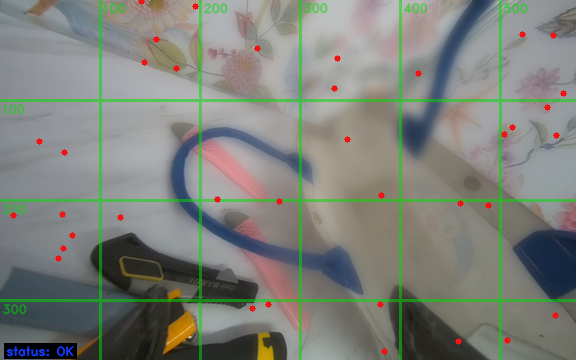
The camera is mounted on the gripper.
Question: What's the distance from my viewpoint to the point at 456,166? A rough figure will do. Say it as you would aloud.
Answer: Twenty-one centimetres.

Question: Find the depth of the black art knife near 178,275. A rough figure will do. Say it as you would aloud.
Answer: Twenty centimetres.

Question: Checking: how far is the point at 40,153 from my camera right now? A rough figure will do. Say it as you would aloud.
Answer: Eighteen centimetres.

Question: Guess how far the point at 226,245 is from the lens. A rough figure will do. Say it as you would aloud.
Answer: Twenty-six centimetres.

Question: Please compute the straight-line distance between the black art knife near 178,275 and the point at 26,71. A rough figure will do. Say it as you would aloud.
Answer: Twenty-four centimetres.

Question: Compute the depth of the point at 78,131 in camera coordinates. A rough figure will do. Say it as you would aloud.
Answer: Twenty-one centimetres.

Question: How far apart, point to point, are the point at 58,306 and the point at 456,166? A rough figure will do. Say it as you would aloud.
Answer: Thirty-three centimetres.

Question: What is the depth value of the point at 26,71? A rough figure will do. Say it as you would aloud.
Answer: Twenty-one centimetres.

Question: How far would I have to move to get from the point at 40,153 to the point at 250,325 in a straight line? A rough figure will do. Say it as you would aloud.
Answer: Twenty-four centimetres.

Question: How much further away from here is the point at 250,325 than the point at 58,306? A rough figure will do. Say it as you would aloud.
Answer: Nine centimetres.

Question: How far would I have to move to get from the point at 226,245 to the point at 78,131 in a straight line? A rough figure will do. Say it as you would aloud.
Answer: Nineteen centimetres.

